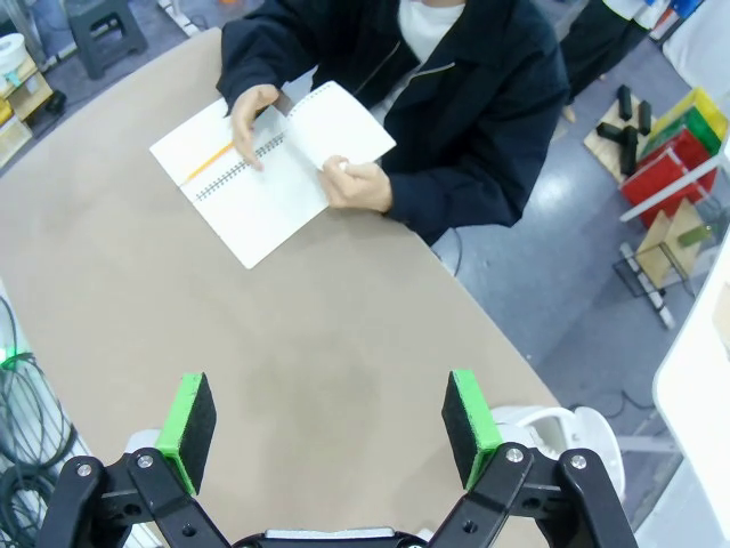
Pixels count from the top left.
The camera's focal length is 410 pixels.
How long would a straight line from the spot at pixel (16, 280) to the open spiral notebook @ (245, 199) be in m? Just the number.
0.422
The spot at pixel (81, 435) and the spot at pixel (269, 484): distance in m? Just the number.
0.291
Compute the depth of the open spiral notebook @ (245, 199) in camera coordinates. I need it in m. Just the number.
0.602
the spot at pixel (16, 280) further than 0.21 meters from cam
yes
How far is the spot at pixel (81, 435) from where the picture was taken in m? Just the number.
0.478
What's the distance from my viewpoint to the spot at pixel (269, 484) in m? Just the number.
0.511
